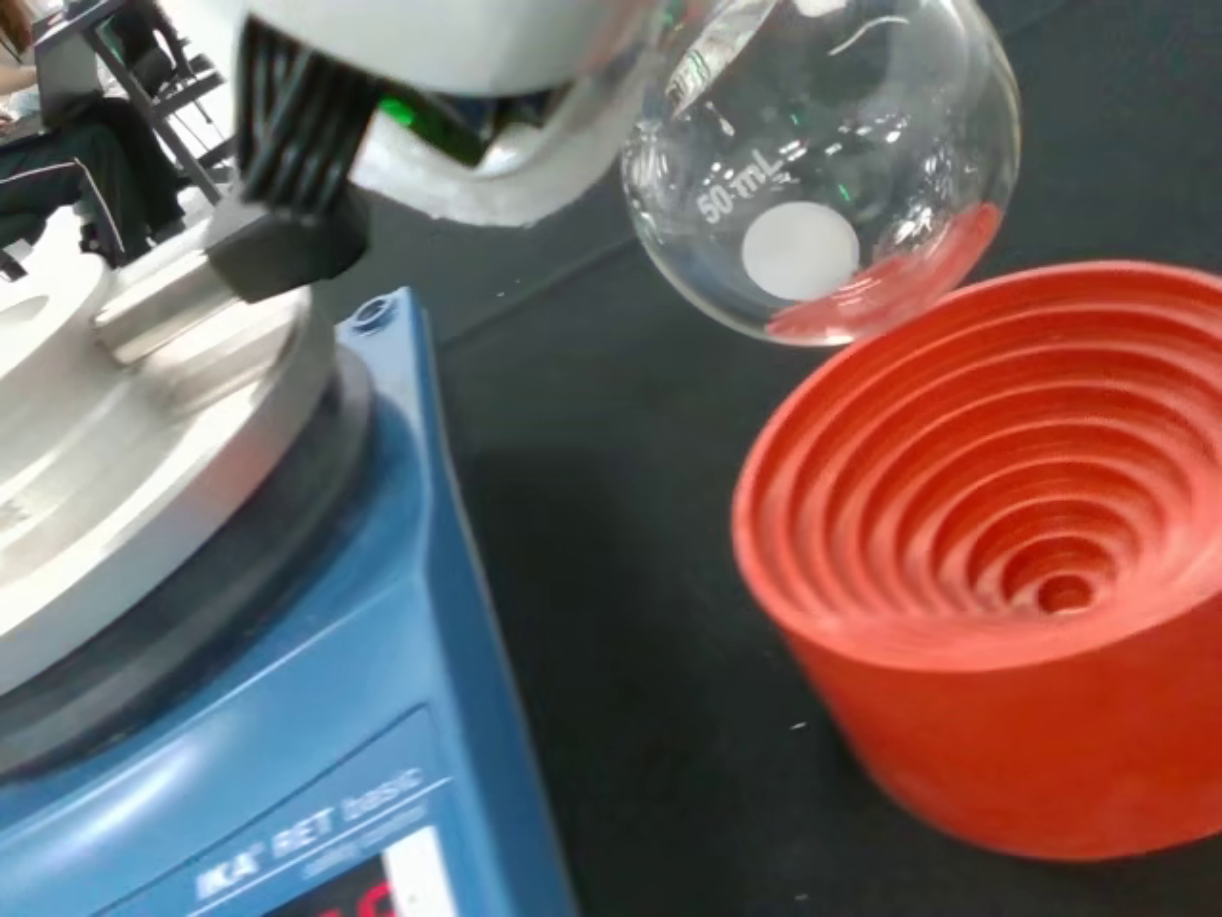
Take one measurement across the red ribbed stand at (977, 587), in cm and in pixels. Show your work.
Actual size: about 10.1 cm
Edge pixels: (977, 285), (977, 843)
Size in pixels = 843 - 285 = 558 px
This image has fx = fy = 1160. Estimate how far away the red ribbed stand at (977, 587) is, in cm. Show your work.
Depth = focal length * actual size / size in pixels = 1160 * 10.1 / 558 = 21.0 cm
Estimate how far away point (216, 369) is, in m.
0.26
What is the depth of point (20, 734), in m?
0.23
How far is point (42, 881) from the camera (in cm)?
20.8
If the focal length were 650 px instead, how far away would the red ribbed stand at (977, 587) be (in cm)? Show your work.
Depth = focal length * actual size / size in pixels = 650 * 10.1 / 558 = 11.8 cm
